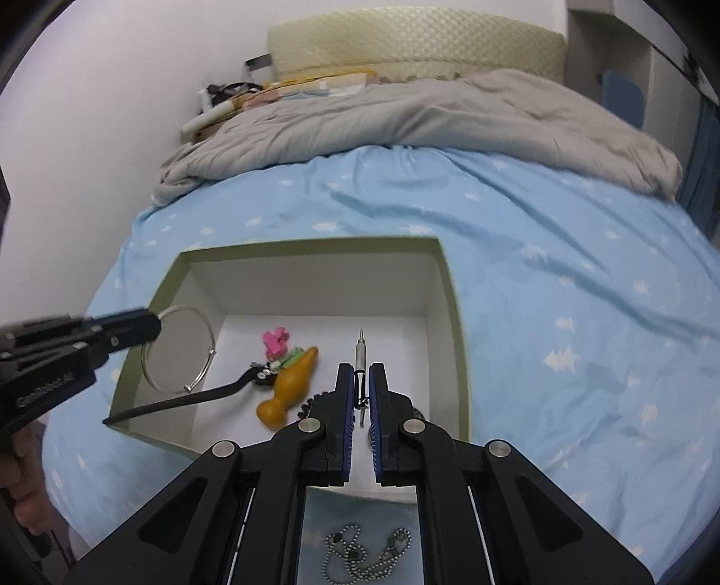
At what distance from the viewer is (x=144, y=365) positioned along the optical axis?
0.580 ft

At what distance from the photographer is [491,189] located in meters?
0.409

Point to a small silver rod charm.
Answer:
(360, 349)

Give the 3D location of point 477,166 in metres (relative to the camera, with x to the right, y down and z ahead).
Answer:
(0.231, -0.258, 0.452)

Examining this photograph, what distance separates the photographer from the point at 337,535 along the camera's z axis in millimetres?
161

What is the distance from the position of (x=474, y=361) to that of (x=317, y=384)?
0.495ft

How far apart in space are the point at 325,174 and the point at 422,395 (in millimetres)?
433

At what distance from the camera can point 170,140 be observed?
3.283 ft

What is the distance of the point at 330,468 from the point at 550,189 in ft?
1.844

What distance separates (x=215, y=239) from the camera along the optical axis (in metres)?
0.422

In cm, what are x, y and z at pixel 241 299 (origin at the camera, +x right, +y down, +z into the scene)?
(-12.5, -0.2, 28.2)

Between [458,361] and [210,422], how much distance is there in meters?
0.240

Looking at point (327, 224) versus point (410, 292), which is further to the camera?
point (327, 224)

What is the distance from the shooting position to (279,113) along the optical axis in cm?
76.6

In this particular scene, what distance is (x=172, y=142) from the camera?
1020mm

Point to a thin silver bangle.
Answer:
[180, 349]

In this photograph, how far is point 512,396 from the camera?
0.216 meters

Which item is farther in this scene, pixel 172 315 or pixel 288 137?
pixel 288 137

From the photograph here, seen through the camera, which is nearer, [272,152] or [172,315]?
[172,315]

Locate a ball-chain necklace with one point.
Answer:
(362, 555)
